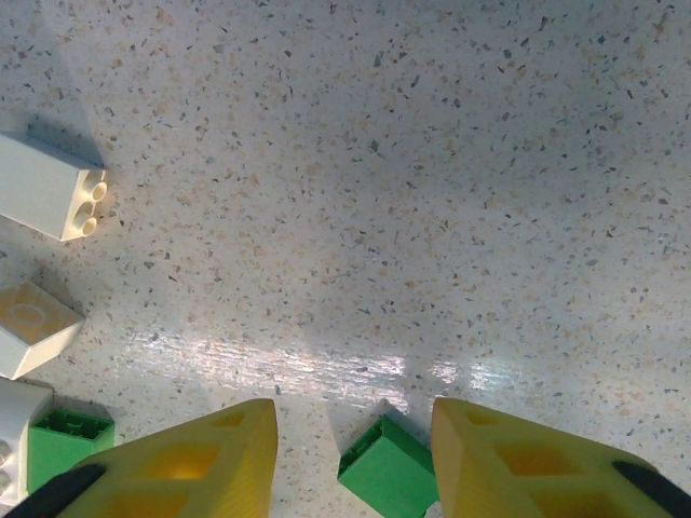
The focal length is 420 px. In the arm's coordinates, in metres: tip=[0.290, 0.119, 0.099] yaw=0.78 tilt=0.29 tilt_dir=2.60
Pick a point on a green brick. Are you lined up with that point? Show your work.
Green brick: pixel (389, 469)
Going straight down, the gripper lands at: (368, 307)
Gap right in the image ~ 0.009 m
Gap up in the image ~ -0.069 m
Image right, in the arm's axes = (cos(yaw), sin(yaw)) = (cos(0.78), sin(0.78)) = (0.711, 0.703)
Image up, in the arm's axes = (-sin(yaw), cos(yaw)) = (-0.703, 0.711)
Move = gap right * image right + gap up * image up = 0.009 * (0.711, 0.703) + (-0.069) * (-0.703, 0.711) = (0.055, -0.043) m
New position = tip + move = (0.290, 0.119) + (0.055, -0.043) = (0.345, 0.076) m
Length of the move = sqrt(0.055**2 + (-0.043)**2) = 0.070 m
Lined up (within 0.02 m)? 0.070 >= 0.02, so no
